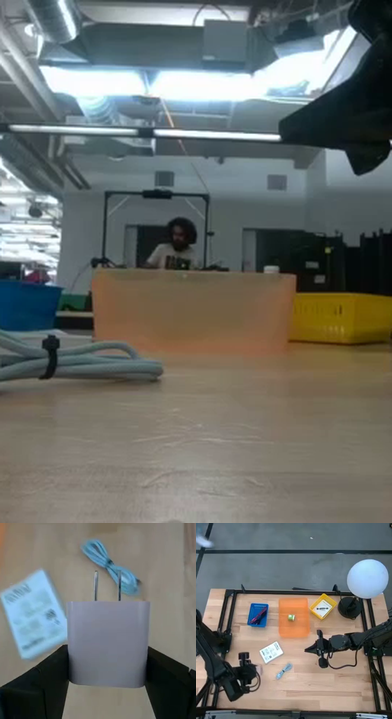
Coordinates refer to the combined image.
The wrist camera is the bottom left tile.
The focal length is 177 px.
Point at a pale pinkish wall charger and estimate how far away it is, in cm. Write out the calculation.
Pixel: (108, 643)
Edge pixels: (67, 627), (148, 631)
Size in pixels = √((148 − 67)² + (631 − 627)²) = 81 px
Physical size ≈ 4.1 cm
Distance = focal length × physical size ÷ size in pixels = 177 × 4.1 ÷ 81 = 9.0 cm
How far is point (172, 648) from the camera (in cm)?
21.6
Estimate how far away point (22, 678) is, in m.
0.065
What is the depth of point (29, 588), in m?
0.271
